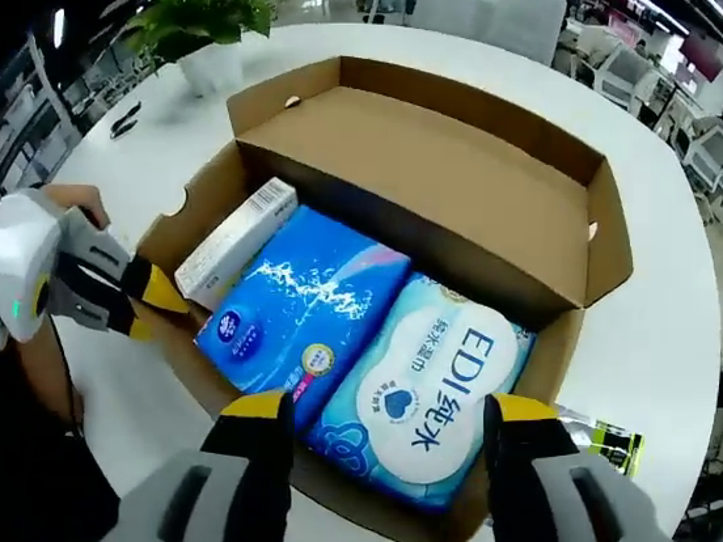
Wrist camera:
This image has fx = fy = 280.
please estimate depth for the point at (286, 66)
It's 0.487 m away.

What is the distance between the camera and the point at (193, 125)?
0.413 m from the camera.

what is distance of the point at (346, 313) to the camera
I'd estimate 0.166 m.

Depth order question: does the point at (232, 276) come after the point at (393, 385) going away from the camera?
Yes

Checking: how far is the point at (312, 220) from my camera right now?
The point at (312, 220) sits about 0.202 m away.

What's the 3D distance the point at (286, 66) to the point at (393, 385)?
Around 0.662 m.

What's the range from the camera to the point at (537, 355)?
It's 0.133 m away.

